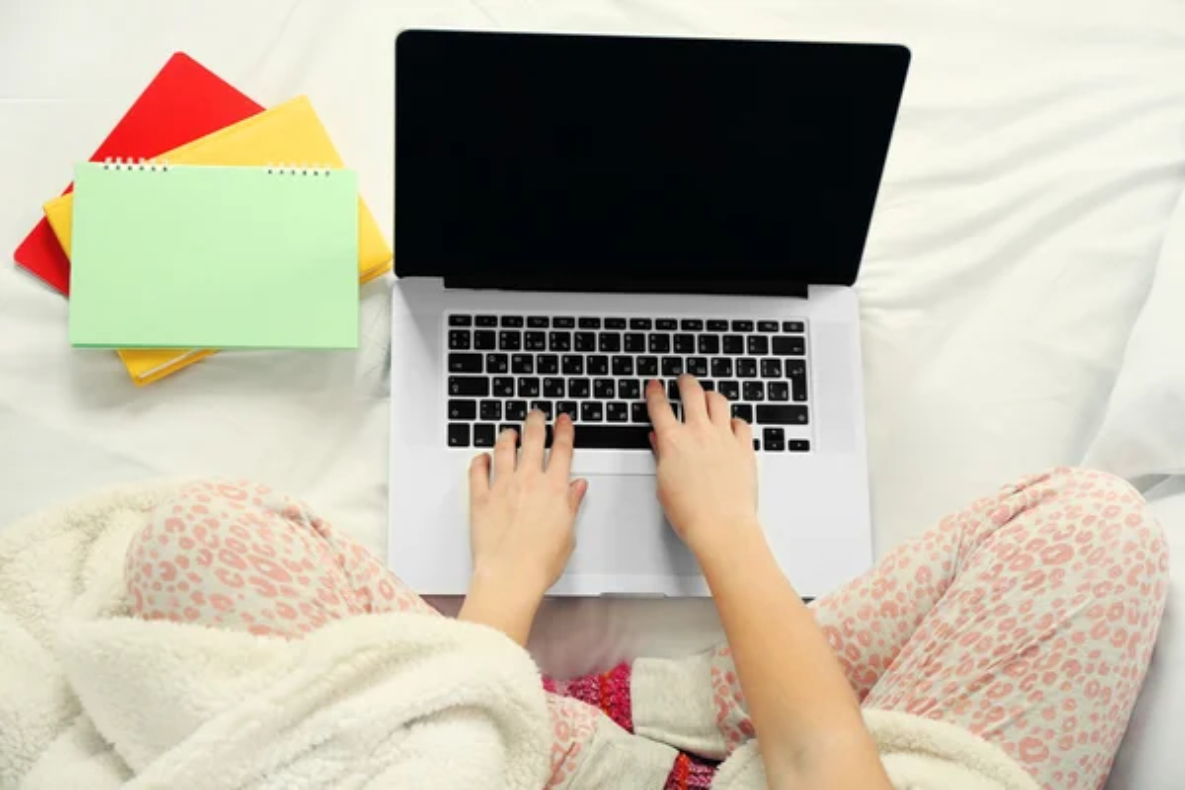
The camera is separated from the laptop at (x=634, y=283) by 1.45 meters.
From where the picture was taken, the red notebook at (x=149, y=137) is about 1.49 meters away.
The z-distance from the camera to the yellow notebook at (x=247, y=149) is 1.48 meters.
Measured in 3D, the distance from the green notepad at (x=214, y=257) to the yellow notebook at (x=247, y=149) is 0.10 meters.
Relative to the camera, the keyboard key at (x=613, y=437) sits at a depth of 1.43 meters.
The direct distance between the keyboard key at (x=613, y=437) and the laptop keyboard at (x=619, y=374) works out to 0.05 meters.
